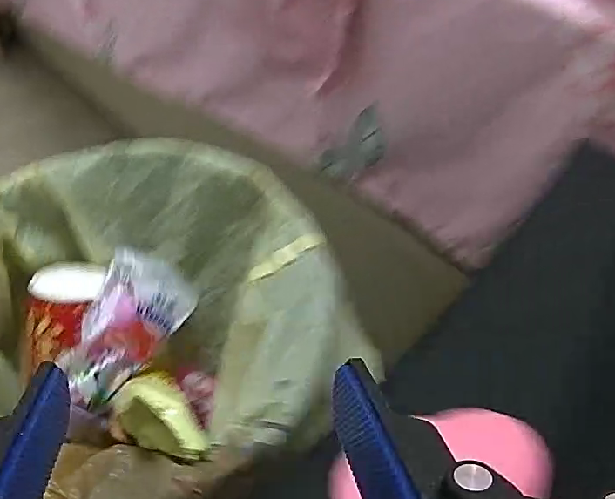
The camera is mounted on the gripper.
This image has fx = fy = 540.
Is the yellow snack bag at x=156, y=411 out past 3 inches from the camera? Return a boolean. True
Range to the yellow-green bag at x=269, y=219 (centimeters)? 28 centimeters.
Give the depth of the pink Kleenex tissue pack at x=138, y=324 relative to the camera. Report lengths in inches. 11 inches.
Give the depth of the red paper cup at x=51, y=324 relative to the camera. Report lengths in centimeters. 26 centimeters.
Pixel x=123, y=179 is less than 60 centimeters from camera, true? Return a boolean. True
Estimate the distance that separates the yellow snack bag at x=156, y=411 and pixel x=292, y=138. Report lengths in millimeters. 461 millimeters.
